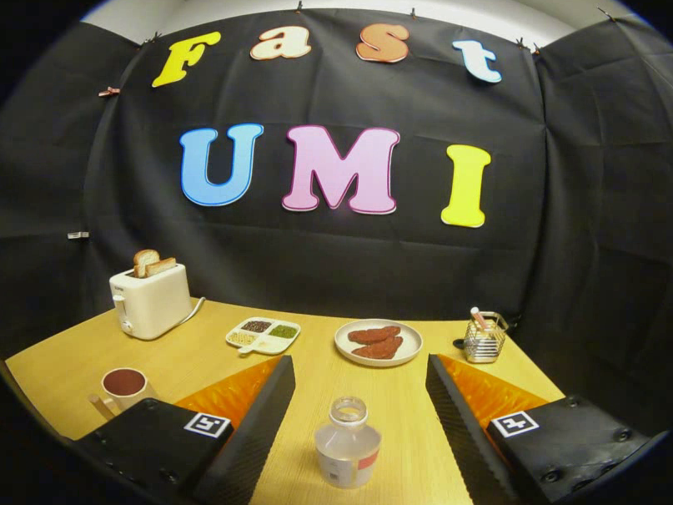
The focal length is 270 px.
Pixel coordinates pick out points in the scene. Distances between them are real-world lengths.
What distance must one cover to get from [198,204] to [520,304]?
1.205 metres

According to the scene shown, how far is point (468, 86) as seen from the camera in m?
0.720

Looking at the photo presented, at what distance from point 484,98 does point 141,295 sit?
1.233m

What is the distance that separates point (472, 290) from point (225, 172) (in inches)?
36.45

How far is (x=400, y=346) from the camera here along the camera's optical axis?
0.556 metres

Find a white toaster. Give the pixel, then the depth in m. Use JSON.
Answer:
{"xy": [149, 299], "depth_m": 0.516}

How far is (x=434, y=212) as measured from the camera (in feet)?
2.590

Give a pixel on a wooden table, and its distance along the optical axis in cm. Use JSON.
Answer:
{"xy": [401, 403], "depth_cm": 37.0}

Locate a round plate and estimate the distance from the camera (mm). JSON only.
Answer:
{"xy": [379, 343], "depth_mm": 567}

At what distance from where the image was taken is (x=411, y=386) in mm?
416

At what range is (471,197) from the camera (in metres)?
0.774

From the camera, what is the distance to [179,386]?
376 millimetres

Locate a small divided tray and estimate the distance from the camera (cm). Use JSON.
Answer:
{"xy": [263, 335], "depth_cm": 58.6}

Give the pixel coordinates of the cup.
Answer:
(123,386)

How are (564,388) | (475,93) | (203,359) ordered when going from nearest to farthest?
(203,359)
(564,388)
(475,93)

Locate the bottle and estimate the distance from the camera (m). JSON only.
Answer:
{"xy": [347, 445], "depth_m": 0.179}

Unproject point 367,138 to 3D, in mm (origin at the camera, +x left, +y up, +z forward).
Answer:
(-88, 404, 771)

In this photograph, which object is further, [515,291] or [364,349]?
[515,291]

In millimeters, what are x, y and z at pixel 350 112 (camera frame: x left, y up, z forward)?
(-34, 510, 763)

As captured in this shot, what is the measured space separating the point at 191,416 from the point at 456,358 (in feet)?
1.832

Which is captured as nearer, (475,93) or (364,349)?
(364,349)

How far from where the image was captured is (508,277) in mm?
806

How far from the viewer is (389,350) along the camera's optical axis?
20.97 inches
